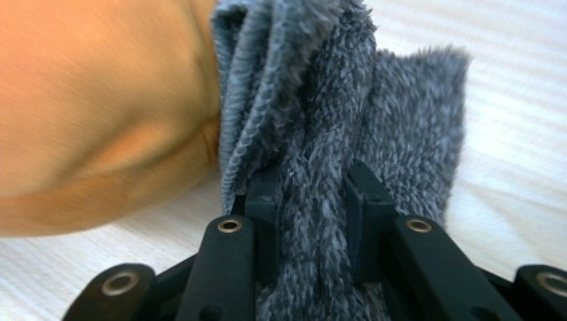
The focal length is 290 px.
[request] Estimate the distance that separates the spot at pixel (353, 289) and the spot at pixel (338, 228). Report lengths in cm. Just the number.
[reply] 1.7
[request] The spot at pixel (99, 240) or the spot at pixel (338, 228), which one's closer?
[reply] spot at pixel (338, 228)
[request] The spot at pixel (479, 76) is how far from the camera (cm)? Just the number.
[reply] 13.9
[request] distance from camera to the bunched grey cloth at pixel (334, 100) (cm)? Just the number.
[reply] 9.4
